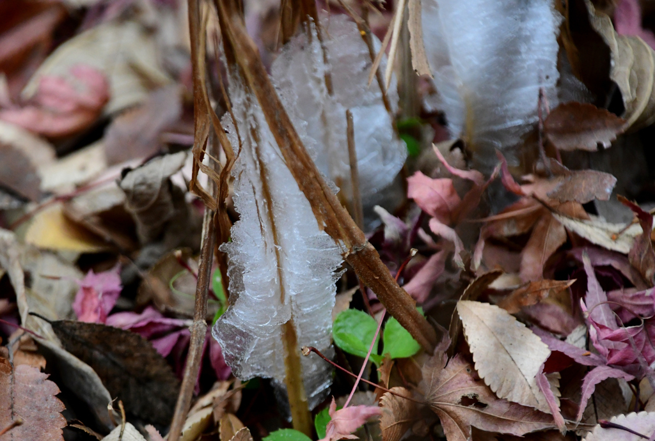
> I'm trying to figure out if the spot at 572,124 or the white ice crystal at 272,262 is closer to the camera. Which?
Going with the white ice crystal at 272,262.
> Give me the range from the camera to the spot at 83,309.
Its depth is about 29.9 cm.
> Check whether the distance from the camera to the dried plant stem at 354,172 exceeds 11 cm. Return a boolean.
true
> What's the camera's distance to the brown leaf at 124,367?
Looks like 27.3 cm.
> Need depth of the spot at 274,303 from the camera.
Looks like 23.9 cm.
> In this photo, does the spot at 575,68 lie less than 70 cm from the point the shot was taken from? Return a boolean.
true
